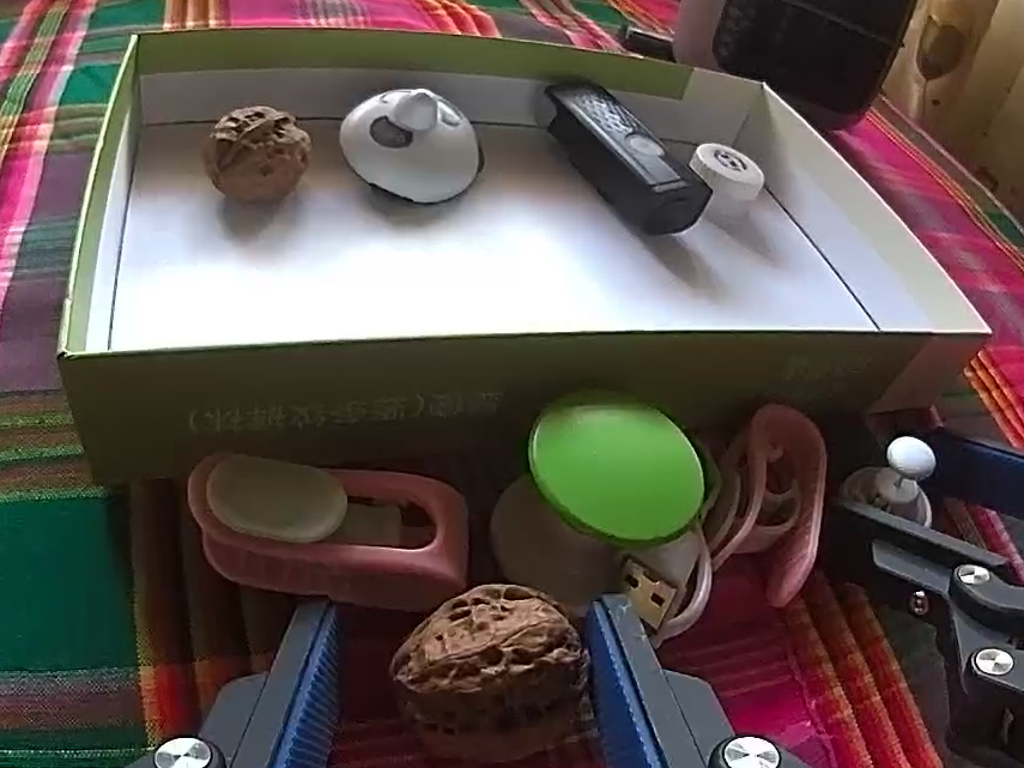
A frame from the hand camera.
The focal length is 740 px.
**Question:** To remove the small white cap at (727, 171) from the shot by discarding one half, right or left, which half goes?
**Answer:** right

**Question:** Comparing closeness to the camera, which of these claims is a mistake: the green disc is nearer or the white round gadget is nearer?
**Answer:** the white round gadget is nearer

**Question:** If someone pokes the right side of the small white cap at (727, 171) from the camera's perspective, does it slide farther or closer with respect to the white round gadget?
**Answer:** closer

**Question:** If the photo were rotated 90 degrees counterclockwise, would the white round gadget appear below or above the black remote?
**Answer:** below

